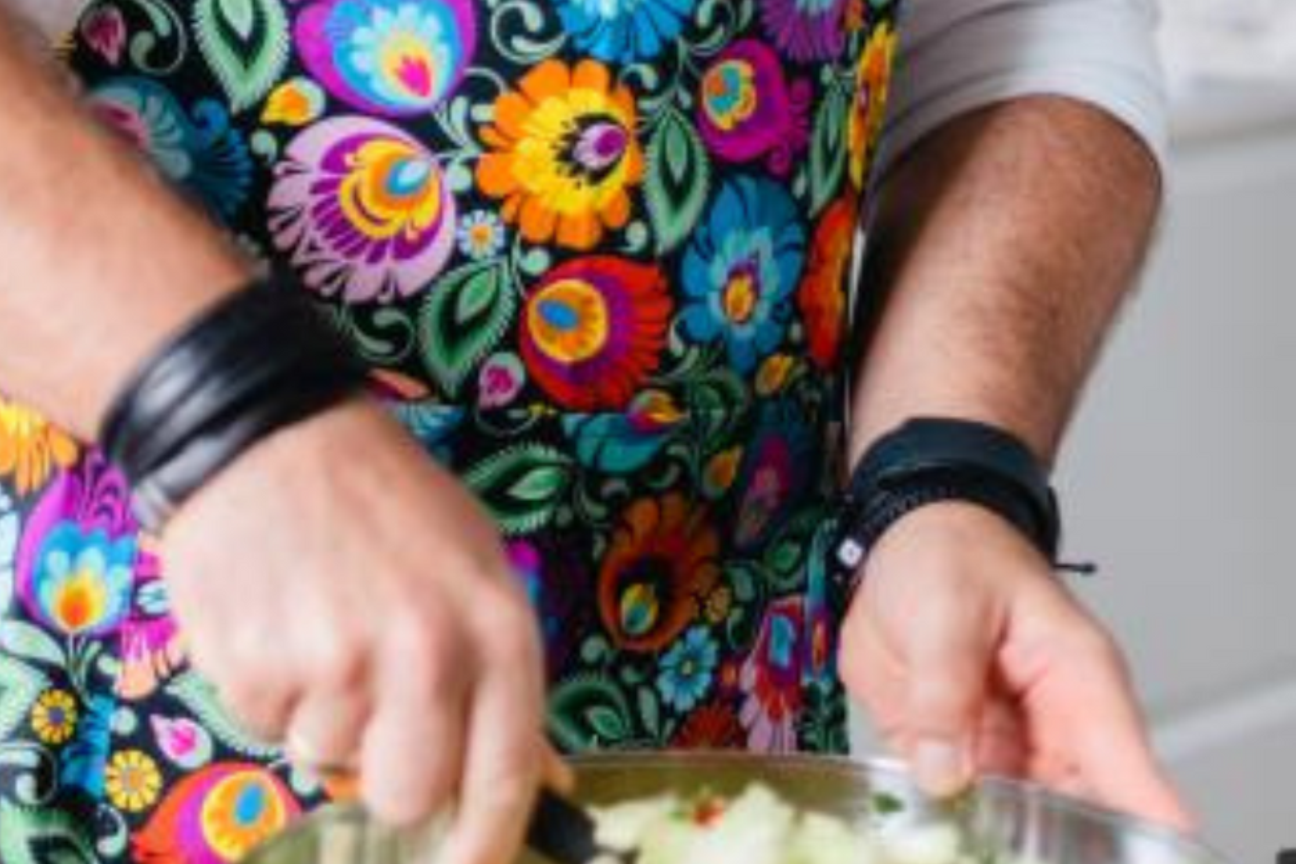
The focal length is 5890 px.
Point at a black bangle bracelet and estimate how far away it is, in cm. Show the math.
Position in the image: (223, 393)
Edges: (122, 472), (323, 316)
Apparent size = sqrt((323 - 122)**2 + (472 - 316)**2) = 254 px
Actual size ~ 7.0 cm
Depth = focal length * actual size / apparent size = 5890 * 7.0 / 254 = 162.3 cm
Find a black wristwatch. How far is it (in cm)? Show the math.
Position in the image: (939, 483)
Edges: (837, 513), (1044, 465)
Apparent size = sqrt((1044 - 837)**2 + (513 - 465)**2) = 212 px
Actual size ~ 7.0 cm
Depth = focal length * actual size / apparent size = 5890 * 7.0 / 212 = 194.5 cm
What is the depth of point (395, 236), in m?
1.92
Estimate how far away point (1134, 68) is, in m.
2.17
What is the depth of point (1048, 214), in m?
2.11
